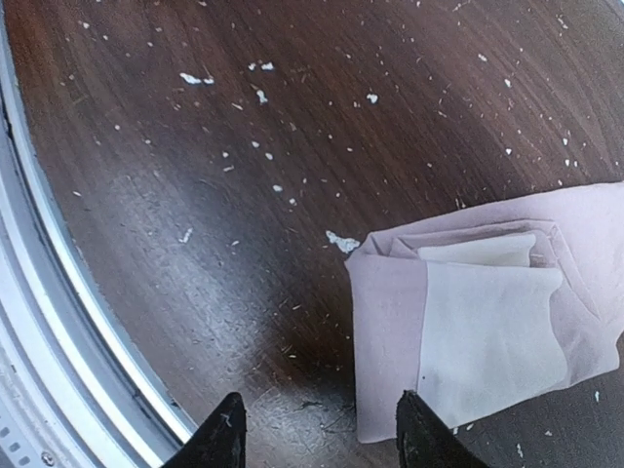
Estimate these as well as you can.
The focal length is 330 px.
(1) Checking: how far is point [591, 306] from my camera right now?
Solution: ~13.5 cm
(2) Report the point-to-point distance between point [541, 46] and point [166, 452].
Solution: ~31.4 cm
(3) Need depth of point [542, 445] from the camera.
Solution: ~13.5 cm
